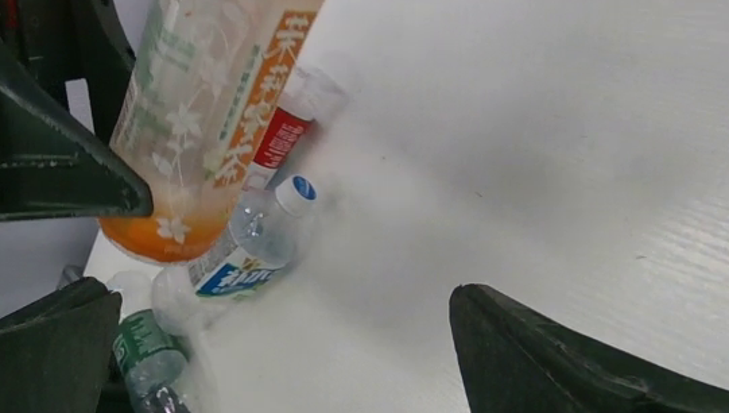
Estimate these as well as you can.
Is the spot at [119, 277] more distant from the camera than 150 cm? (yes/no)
no
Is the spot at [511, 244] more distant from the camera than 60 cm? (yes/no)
no
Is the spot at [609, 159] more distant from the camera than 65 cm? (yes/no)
no
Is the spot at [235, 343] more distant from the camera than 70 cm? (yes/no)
no
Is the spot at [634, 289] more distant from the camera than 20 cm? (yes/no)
yes
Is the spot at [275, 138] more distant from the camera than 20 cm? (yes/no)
yes
